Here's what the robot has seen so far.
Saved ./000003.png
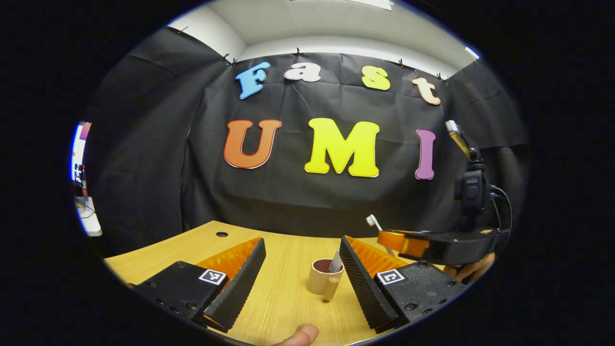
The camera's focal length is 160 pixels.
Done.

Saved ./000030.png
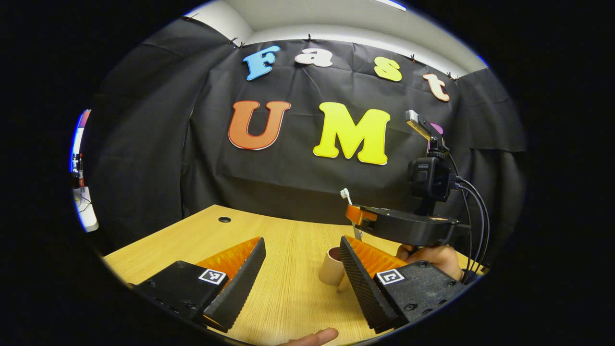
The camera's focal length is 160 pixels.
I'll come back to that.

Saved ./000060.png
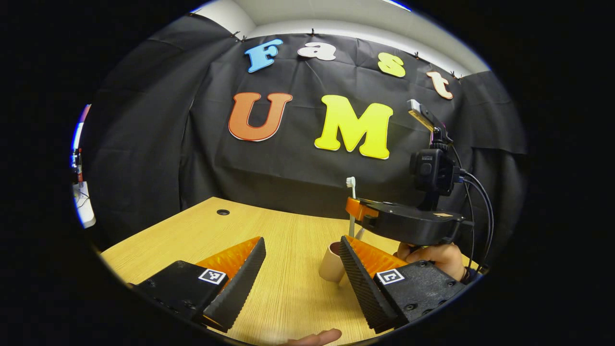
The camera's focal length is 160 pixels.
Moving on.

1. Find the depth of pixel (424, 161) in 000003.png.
614 mm
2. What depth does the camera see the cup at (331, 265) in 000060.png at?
266 mm
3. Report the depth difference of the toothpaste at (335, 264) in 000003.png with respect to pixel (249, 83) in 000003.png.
-474 mm
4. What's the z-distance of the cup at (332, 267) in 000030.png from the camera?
265 mm
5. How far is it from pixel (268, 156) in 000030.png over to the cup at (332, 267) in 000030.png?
543 mm
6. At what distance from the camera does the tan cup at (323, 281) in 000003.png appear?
255 mm
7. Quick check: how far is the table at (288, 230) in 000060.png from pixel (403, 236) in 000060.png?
445 mm
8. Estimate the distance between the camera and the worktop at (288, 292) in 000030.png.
225 mm
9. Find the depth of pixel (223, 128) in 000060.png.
620 mm
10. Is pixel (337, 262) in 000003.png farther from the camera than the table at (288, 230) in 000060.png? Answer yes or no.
no
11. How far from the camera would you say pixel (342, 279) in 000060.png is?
251 mm
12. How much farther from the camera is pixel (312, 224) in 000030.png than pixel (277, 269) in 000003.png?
293 mm
